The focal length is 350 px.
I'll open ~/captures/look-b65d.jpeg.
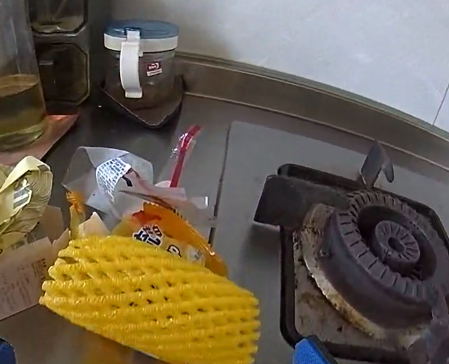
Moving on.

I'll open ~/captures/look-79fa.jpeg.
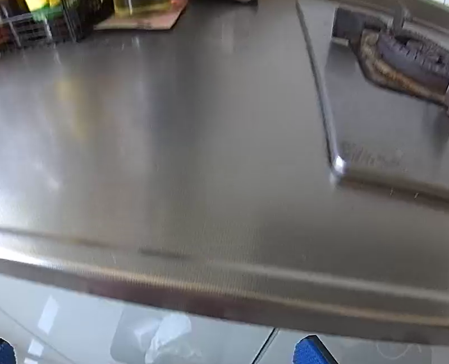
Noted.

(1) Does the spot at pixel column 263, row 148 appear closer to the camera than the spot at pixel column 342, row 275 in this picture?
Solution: no
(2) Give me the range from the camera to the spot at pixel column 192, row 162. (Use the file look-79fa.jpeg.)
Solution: About 244 mm from the camera.
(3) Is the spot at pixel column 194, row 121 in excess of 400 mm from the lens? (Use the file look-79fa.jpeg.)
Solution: no
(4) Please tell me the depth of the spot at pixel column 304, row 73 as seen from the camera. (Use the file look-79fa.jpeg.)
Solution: Its depth is about 341 mm.
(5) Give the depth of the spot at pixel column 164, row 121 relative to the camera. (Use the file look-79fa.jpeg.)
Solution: Approximately 277 mm.
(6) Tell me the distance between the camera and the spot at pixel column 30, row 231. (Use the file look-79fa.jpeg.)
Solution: Estimated at 199 mm.
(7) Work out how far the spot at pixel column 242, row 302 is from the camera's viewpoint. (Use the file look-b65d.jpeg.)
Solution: 138 mm from the camera.
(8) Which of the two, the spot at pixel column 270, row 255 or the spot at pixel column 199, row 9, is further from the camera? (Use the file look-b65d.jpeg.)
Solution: It would be the spot at pixel column 199, row 9.
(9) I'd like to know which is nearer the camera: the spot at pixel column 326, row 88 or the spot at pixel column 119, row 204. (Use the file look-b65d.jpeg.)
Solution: The spot at pixel column 119, row 204 is closest.
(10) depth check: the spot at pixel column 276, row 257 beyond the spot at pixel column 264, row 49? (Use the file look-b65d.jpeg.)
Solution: no
